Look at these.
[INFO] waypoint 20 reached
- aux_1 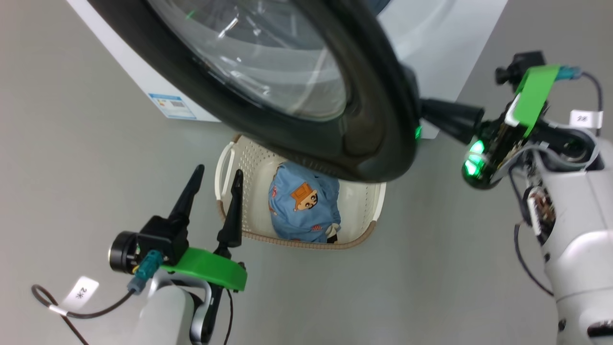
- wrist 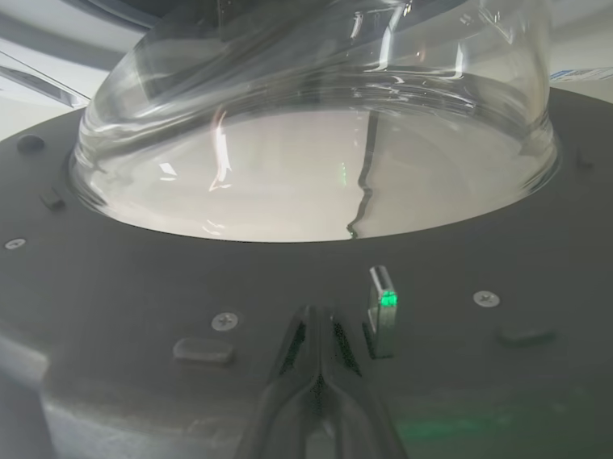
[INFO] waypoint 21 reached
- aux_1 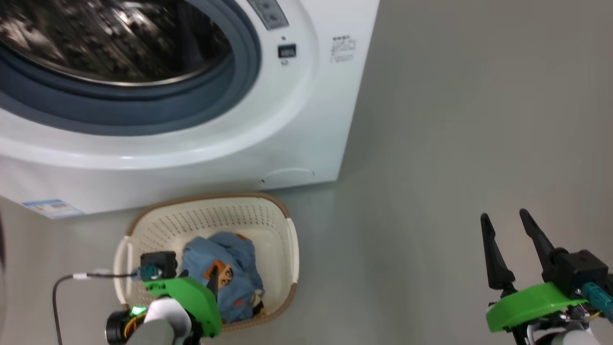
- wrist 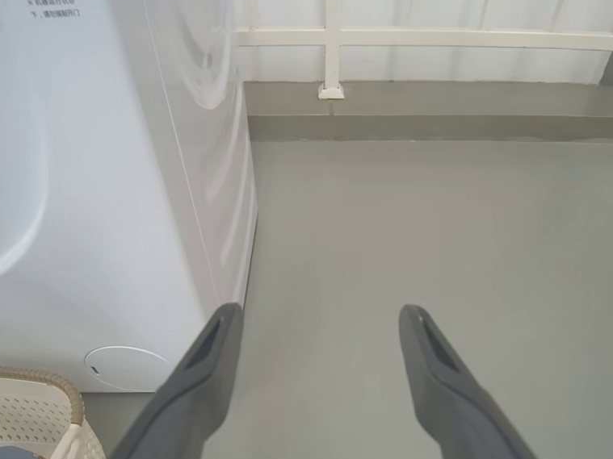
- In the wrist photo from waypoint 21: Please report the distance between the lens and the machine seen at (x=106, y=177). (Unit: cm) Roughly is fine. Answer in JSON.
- {"value_cm": 30}
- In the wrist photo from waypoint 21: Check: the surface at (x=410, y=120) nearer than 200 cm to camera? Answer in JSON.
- {"value": true}
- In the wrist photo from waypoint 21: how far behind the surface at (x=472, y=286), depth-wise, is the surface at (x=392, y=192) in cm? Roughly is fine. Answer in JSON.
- {"value_cm": 24}
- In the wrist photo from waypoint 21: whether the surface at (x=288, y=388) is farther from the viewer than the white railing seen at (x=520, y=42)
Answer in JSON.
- {"value": false}
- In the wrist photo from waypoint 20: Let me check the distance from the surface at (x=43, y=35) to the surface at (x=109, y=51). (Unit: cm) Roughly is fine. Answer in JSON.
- {"value_cm": 5}
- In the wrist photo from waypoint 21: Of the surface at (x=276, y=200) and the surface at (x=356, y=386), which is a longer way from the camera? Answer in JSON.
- {"value": "surface at (x=276, y=200)"}
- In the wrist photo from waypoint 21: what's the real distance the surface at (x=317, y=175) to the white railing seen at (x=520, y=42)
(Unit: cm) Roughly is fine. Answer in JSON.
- {"value_cm": 67}
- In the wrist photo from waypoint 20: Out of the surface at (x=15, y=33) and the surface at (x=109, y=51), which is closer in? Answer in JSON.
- {"value": "surface at (x=15, y=33)"}
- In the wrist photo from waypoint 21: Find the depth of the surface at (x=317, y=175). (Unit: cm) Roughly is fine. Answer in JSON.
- {"value_cm": 98}
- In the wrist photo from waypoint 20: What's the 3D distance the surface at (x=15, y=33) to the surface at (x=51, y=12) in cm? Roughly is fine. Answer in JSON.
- {"value_cm": 3}
